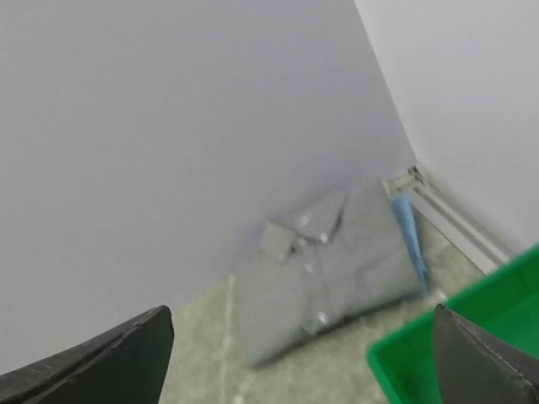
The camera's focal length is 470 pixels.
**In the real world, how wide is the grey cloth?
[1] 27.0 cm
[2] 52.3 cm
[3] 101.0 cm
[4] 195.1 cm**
1

